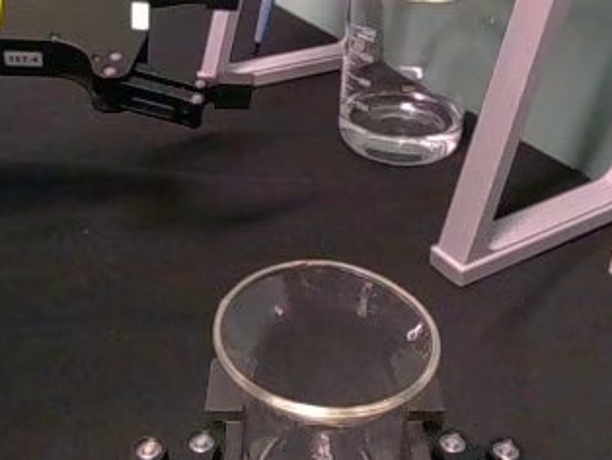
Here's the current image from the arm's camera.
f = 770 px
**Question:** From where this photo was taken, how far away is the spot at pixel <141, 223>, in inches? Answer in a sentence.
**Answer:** Measured from the camera, the spot at pixel <141, 223> is 17.4 inches away.

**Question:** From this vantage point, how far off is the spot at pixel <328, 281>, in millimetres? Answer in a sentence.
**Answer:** The distance between the lens and the spot at pixel <328, 281> is 166 millimetres.

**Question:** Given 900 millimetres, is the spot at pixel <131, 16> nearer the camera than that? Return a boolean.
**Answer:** true

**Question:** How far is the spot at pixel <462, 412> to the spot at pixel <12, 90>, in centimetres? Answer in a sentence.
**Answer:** Between the spot at pixel <462, 412> and the spot at pixel <12, 90>, the distance is 42.9 centimetres.

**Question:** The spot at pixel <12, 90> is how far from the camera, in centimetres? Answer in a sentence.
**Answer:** The depth of the spot at pixel <12, 90> is 58.6 centimetres.

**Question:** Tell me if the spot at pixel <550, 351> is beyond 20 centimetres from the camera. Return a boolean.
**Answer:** true

